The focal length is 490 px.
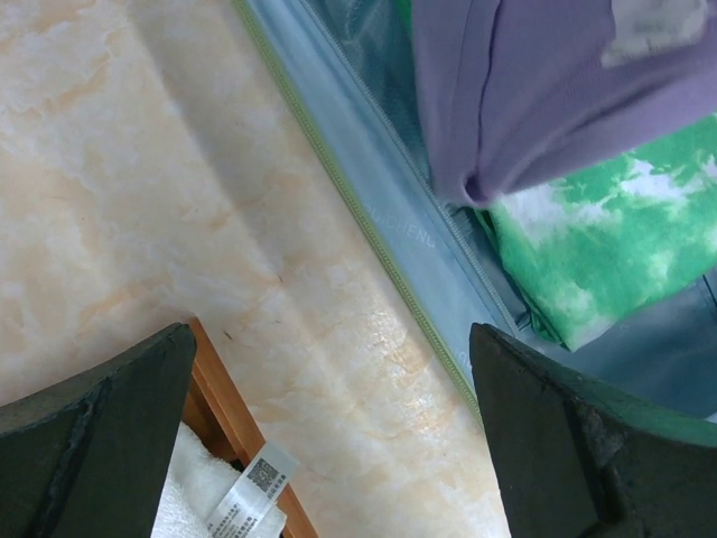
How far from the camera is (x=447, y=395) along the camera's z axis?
364 millimetres

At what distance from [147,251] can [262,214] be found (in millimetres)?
86

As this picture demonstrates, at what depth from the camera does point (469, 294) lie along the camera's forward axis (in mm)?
254

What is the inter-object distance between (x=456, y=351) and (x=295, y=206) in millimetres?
158

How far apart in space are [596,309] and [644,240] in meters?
0.05

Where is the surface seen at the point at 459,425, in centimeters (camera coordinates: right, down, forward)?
(7.5, 11.7, 36.7)

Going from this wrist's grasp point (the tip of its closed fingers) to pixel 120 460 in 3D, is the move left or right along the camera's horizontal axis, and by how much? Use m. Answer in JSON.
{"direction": "left", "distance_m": 0.038}

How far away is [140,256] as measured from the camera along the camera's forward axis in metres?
0.34

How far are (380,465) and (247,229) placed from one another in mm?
201

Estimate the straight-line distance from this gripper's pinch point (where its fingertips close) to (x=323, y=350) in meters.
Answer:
0.21

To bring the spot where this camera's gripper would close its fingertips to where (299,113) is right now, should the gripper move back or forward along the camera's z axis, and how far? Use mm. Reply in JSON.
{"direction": "forward", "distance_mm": 78}

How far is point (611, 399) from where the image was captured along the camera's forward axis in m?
0.09

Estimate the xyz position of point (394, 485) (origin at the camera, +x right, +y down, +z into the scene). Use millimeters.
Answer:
(27, 163, 366)

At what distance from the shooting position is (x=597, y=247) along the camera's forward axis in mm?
317

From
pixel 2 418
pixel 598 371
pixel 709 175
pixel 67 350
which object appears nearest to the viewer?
pixel 2 418

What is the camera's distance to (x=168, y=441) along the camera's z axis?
12.0 cm

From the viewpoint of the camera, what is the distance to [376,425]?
1.184 ft

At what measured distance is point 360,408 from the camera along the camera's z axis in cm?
35.9

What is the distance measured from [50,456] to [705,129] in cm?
37.4

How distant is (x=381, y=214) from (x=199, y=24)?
8.01 inches

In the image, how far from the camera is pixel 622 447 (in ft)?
0.24

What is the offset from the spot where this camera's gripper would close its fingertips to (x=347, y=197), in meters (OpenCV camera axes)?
(0.004, -0.053, 0.081)

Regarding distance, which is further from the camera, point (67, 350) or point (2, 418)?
point (67, 350)

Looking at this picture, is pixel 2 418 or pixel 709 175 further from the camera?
pixel 709 175

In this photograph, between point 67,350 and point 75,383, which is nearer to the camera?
point 75,383

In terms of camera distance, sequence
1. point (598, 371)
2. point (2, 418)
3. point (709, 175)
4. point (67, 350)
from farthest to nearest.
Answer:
point (598, 371) → point (67, 350) → point (709, 175) → point (2, 418)

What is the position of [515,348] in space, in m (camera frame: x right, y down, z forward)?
(0.038, 0.019, 0.118)
